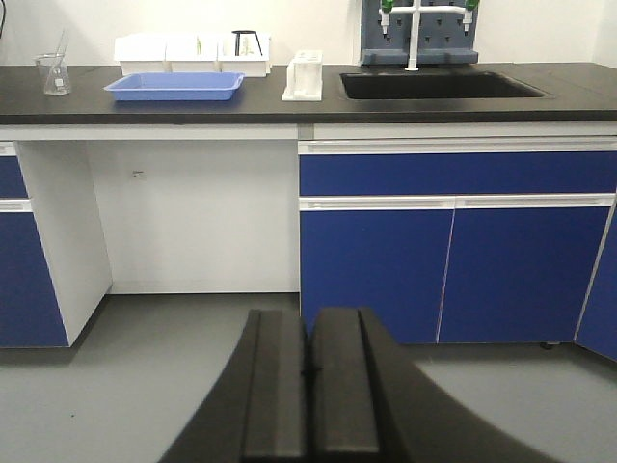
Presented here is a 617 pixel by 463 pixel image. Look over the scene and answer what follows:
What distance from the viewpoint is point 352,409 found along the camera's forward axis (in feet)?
0.271

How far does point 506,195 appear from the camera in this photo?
46.50 inches

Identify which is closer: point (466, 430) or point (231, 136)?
point (466, 430)

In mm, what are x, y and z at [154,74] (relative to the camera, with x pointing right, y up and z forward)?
(-441, 413, 1384)

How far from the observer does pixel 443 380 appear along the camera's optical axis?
4.353 ft

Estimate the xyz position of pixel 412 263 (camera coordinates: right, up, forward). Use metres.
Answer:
(0.272, -0.120, 1.261)

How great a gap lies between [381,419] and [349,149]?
1.075 meters

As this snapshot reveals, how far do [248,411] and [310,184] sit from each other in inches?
43.24

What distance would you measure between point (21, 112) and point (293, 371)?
1.226m

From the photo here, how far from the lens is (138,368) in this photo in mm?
1410

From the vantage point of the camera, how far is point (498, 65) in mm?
1682

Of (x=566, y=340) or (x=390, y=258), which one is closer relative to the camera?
(x=390, y=258)

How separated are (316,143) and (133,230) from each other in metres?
0.814

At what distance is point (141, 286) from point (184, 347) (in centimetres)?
34.8

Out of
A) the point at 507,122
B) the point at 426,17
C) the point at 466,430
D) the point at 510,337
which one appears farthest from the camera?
the point at 426,17

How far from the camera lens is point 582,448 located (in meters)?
1.117

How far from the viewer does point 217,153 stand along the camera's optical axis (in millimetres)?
1511

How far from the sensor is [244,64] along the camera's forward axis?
1.478 meters

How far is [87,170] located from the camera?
1.511m

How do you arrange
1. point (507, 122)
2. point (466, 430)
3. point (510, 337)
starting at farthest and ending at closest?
point (510, 337) → point (507, 122) → point (466, 430)

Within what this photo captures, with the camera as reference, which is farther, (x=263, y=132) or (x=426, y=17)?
(x=426, y=17)

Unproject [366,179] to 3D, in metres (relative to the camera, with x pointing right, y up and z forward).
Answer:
(0.142, 0.093, 1.165)

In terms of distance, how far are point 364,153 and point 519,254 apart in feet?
1.611
